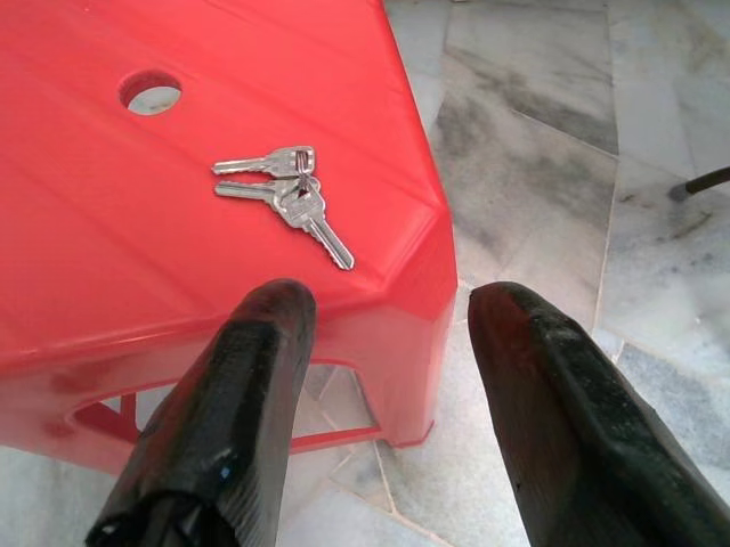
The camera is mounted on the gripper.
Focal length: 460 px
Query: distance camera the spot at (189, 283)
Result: Looks like 18.5 cm.
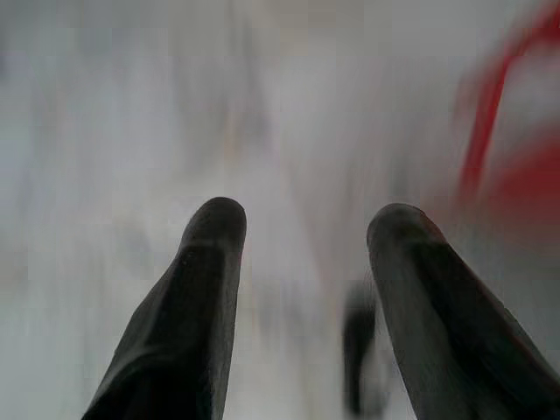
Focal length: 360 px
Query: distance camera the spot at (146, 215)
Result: Looks like 62.1 cm.
